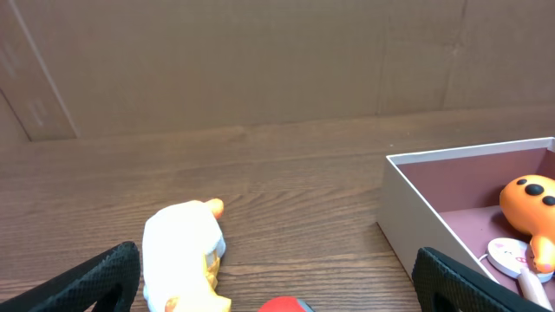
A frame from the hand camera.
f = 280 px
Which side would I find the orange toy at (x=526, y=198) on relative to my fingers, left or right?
Right
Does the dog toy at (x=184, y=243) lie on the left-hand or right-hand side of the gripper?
Left
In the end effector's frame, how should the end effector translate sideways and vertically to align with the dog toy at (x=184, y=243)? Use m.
Left: 0.083 m; down: 0.105 m
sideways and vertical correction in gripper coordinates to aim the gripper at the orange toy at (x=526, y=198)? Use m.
Right: 0.247 m; down: 0.088 m
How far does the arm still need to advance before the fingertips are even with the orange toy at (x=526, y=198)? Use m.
0.161 m
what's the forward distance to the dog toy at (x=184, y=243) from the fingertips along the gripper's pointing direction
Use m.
0.117 m
